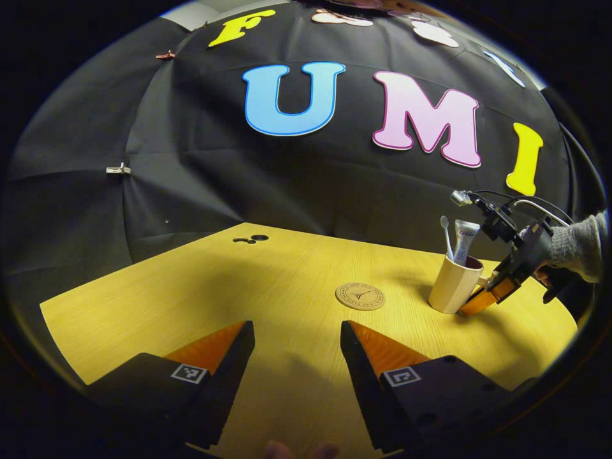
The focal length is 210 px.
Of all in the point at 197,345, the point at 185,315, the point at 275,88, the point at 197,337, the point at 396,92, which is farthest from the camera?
the point at 275,88

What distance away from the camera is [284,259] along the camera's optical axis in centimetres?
48.5

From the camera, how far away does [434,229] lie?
569mm

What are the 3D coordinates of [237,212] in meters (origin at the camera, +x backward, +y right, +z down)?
(-0.745, -0.261, -0.074)

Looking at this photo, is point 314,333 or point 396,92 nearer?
point 314,333

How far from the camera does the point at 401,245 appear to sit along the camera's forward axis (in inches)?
25.20

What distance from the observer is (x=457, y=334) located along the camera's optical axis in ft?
0.683

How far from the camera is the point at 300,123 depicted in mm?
525

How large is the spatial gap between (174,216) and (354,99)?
770mm

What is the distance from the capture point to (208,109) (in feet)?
1.791

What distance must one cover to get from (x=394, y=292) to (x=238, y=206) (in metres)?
0.611

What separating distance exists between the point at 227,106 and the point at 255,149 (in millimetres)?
216

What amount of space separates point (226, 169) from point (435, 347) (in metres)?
0.765

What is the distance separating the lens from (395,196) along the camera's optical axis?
573mm

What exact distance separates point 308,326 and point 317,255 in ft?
0.961

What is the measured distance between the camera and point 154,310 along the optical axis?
8.68 inches

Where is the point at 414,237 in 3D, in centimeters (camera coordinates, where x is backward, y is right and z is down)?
(-60.7, 35.7, 2.8)

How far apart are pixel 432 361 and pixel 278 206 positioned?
0.678 m

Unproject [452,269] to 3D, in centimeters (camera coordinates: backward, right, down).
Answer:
(-26.7, 24.0, 7.2)

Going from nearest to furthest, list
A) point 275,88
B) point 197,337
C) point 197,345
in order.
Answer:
point 197,345 < point 197,337 < point 275,88

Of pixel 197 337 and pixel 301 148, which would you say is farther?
pixel 301 148

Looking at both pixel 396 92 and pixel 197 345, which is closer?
pixel 197 345

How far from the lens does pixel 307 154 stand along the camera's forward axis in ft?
1.901
